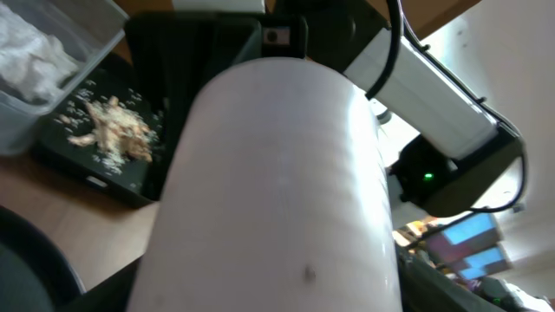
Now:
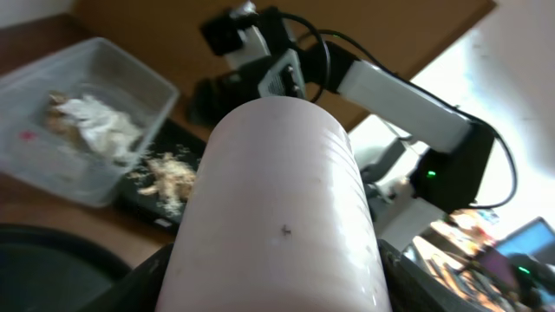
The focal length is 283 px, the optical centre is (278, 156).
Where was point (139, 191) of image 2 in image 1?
[71, 139]
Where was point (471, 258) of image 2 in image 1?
[419, 238]
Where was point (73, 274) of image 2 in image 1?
out of view
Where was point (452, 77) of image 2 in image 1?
hidden
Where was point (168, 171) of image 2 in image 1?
[113, 119]
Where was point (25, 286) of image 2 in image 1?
out of view
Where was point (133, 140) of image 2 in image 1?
[67, 75]
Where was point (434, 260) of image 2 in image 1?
hidden
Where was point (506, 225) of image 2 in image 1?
hidden
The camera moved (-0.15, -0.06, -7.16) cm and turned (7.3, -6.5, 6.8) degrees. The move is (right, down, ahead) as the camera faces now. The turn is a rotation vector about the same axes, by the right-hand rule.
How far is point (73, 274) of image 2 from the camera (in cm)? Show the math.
Same point in image 1: out of view, so can't triangulate
Depth by eye ~ 35.2 cm
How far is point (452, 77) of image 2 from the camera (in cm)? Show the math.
Same point in image 1: hidden, so can't triangulate
Depth by eye ~ 263.1 cm
